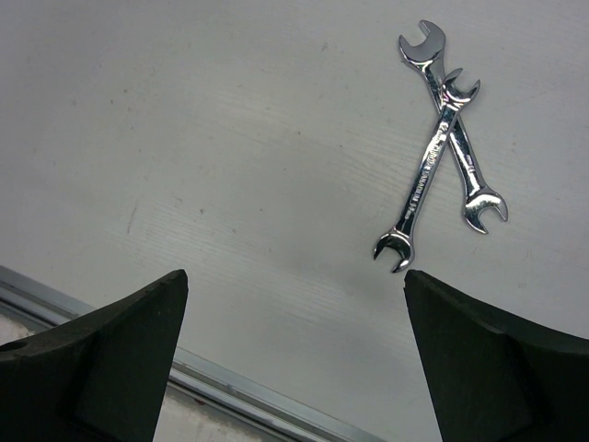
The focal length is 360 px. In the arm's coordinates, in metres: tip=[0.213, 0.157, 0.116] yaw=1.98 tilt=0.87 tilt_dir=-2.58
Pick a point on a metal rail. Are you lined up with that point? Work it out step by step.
Metal rail: at (230, 387)
Where the gripper would land if lowered straight down: (327, 256)
Gap right in the picture ≈ -0.082 m
Gap up in the picture ≈ -0.109 m
Picture right, in the arm's axes = (cos(yaw), sin(yaw)) = (cos(1.98), sin(1.98)) = (-0.398, 0.917)
Picture up, in the arm's axes = (-sin(yaw), cos(yaw)) = (-0.917, -0.398)
Move = gap right * picture right + gap up * picture up = -0.082 * (-0.398, 0.917) + (-0.109) * (-0.917, -0.398) = (0.133, -0.032) m
New position = tip + move = (0.213, 0.157) + (0.133, -0.032) = (0.346, 0.125) m
Distance to move = sqrt(0.133^2 + (-0.032)^2) = 0.137 m
Lined up (within 0.02 m)? 0.137 >= 0.02, so no
